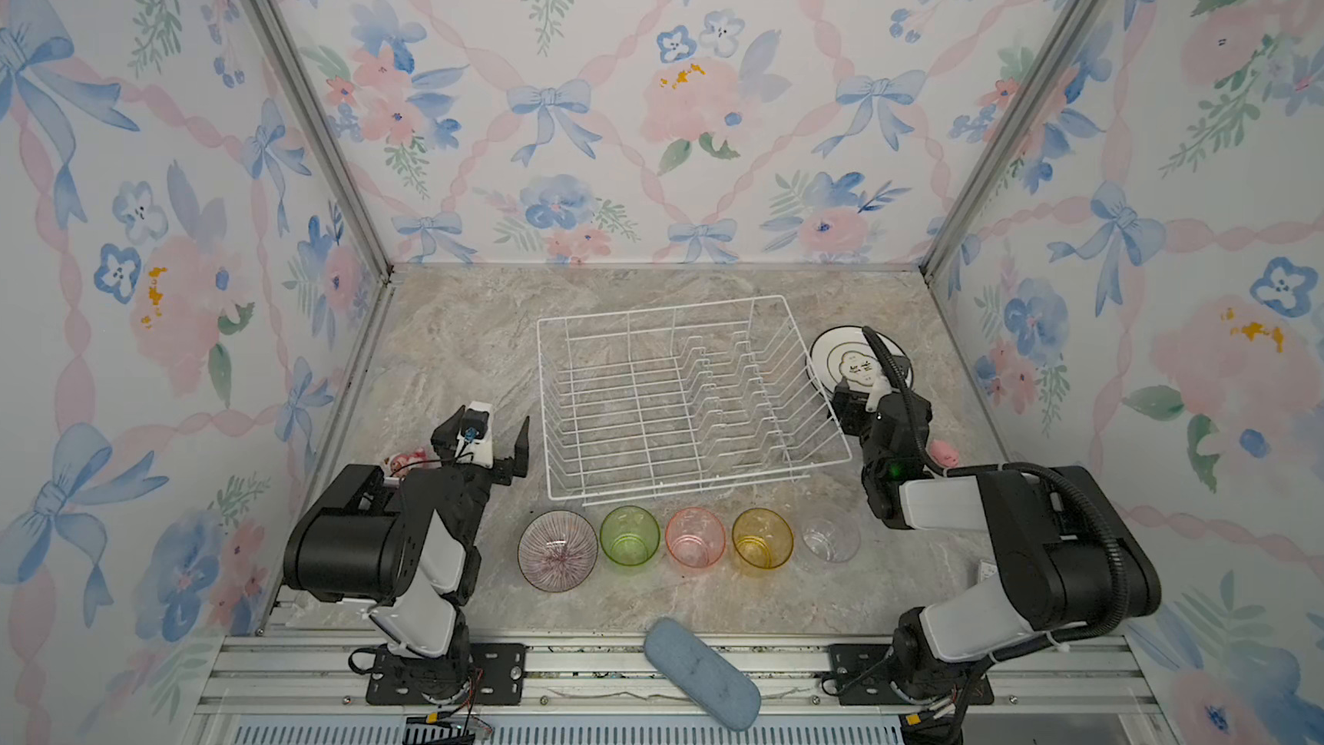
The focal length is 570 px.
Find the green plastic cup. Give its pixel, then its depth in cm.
(630, 534), 86.3 cm
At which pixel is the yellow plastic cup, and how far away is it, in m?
(762, 538), 0.858 m
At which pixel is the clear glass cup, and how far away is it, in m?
(825, 540), 0.866 m
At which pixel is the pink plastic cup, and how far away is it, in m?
(696, 538), 0.863 m
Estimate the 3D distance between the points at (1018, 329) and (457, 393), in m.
0.997
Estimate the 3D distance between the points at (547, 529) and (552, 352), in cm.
35.0
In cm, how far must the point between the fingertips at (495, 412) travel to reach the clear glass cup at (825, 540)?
53.7
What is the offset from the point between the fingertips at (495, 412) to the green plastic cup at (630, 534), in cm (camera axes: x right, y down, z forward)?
20.9, 18.0, -2.3
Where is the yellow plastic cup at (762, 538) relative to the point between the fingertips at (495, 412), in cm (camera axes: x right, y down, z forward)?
40.6, 18.4, -2.8
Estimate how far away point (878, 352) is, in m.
0.734
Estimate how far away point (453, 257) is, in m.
1.247
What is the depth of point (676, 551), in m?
0.859
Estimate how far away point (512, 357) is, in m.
1.085
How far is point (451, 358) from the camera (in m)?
1.084
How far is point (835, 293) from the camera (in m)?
1.191
